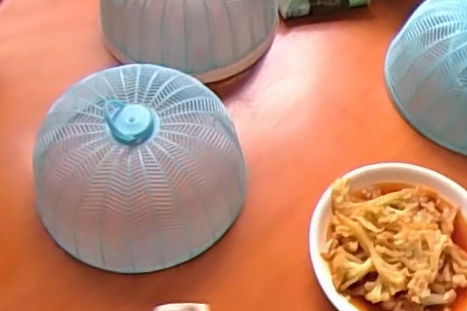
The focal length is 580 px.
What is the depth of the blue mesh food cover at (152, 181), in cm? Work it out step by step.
Edge pixels: (32, 170), (246, 170)
True size ≈ 23.6 cm
Apparent size = 246 − 32 = 214 px
Depth = focal length × true size / apparent size = 580 × 23.6 / 214 = 64.0 cm
